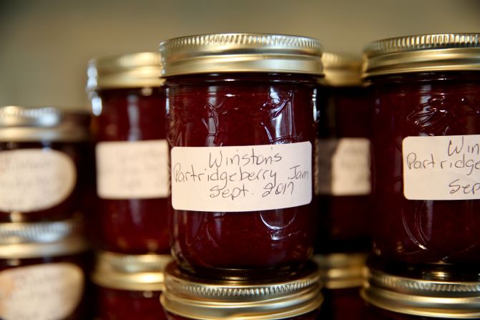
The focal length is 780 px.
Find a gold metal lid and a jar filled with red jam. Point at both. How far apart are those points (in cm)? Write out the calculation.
Gold metal lid: pixel (241, 54), depth ≈ 33.0 cm
Jar filled with red jam: pixel (242, 149), depth ≈ 33.1 cm
Difference across the image ≈ 4.0 cm
Depth difference = 33.1 − 33.0 = 0.1 cm
Distance = √(difference across the image² + depth difference²) = √(4.0² + 0.1²) = 4.0 cm
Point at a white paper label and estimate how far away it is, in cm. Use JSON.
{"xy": [242, 177], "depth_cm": 33.2}
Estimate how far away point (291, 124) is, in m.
0.341
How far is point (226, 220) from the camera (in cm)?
33.5
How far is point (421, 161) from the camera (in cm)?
33.8
